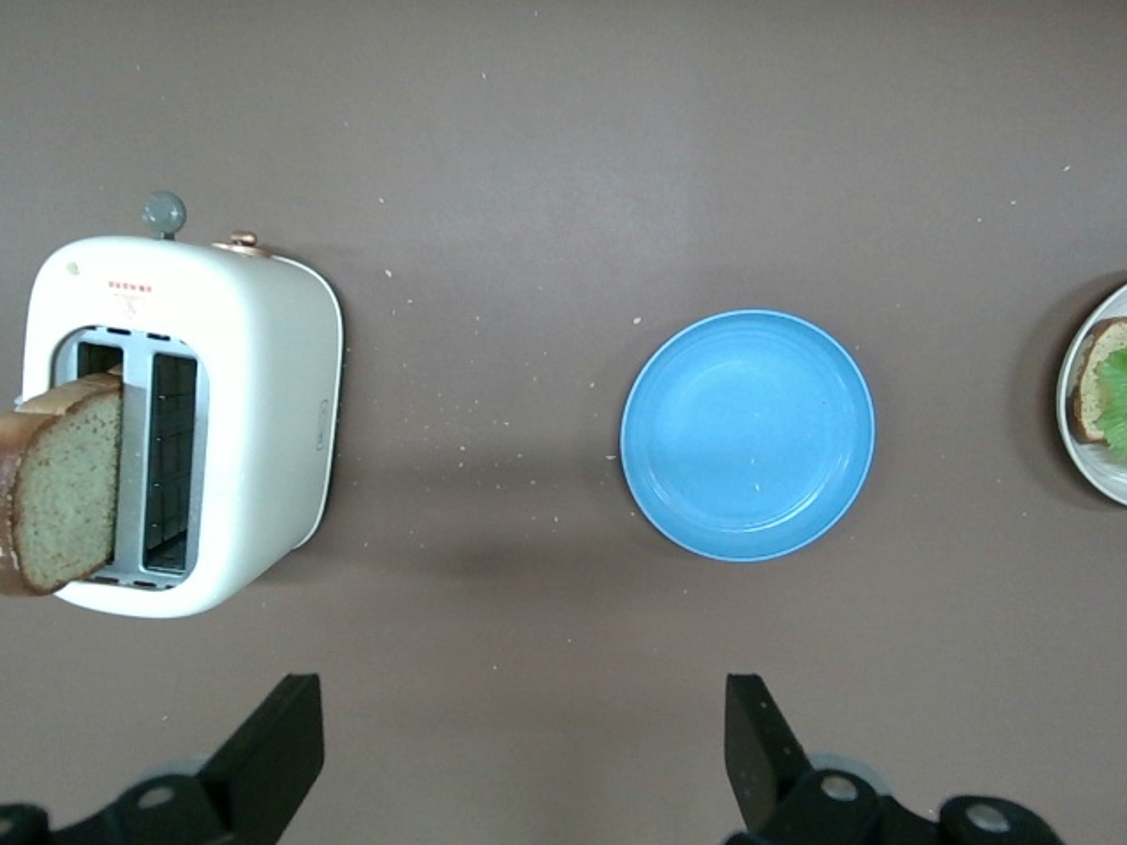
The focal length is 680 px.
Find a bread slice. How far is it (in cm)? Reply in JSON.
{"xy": [60, 444], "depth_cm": 34.0}
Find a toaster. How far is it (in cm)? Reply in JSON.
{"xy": [220, 333], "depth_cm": 37.6}
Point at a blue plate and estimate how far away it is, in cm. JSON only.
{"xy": [749, 421], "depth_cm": 54.4}
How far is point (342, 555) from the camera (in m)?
0.564
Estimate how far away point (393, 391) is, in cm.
54.4
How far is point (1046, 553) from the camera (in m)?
0.574
